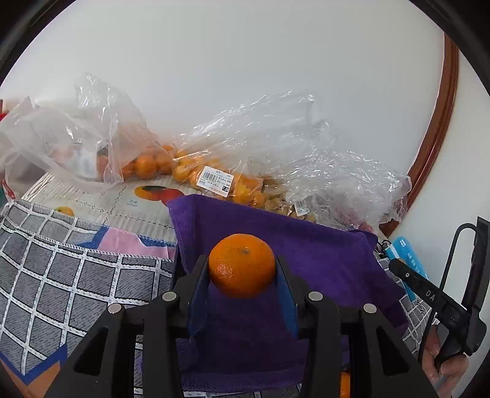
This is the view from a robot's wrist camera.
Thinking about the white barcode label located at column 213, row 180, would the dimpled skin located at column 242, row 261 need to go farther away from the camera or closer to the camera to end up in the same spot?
farther
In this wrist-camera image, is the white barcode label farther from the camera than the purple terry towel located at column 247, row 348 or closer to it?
farther
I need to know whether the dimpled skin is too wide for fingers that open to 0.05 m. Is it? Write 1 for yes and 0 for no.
0
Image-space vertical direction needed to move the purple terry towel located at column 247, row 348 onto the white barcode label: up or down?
up
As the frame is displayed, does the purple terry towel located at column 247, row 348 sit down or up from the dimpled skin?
down
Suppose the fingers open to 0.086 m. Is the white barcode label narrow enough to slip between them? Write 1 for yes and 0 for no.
1
